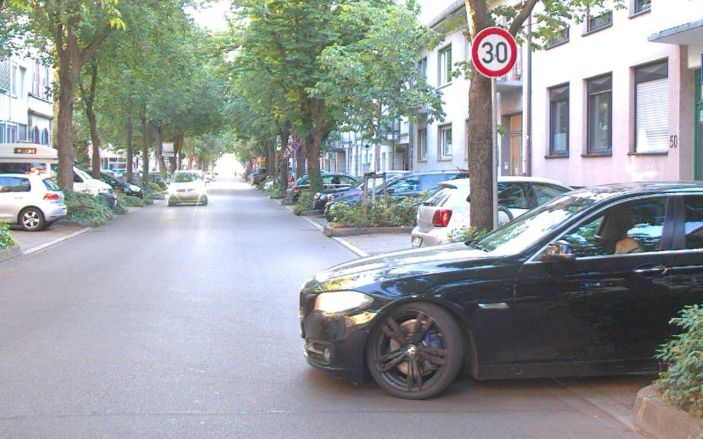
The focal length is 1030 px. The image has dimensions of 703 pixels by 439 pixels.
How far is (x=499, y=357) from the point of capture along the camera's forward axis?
718cm

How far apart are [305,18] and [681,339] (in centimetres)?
3237

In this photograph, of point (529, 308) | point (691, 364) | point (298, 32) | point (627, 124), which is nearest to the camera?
point (691, 364)

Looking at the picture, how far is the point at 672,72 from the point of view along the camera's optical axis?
2129cm

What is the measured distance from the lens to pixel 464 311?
7132 mm

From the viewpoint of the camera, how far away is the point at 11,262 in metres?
19.0

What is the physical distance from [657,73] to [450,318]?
1650cm

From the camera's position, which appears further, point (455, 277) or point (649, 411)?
point (455, 277)

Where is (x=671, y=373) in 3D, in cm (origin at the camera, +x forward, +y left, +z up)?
(650, -202, -92)

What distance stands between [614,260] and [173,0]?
95.2 ft

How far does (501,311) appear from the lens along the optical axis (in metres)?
7.05

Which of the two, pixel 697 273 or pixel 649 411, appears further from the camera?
pixel 697 273

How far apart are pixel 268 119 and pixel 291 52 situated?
23637mm

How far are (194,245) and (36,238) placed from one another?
5.67 m

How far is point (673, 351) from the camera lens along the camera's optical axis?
241 inches

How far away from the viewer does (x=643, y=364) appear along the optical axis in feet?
24.2

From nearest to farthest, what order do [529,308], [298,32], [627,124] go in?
[529,308] < [627,124] < [298,32]

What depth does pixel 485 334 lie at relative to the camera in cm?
720

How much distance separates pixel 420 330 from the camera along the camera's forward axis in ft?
23.7

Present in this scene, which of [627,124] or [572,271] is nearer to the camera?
[572,271]

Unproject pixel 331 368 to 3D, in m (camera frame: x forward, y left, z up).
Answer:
(7.29, 0.14, -1.00)

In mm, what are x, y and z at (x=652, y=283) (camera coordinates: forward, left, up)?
(7221, -2117, -431)

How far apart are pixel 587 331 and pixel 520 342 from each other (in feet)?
1.52
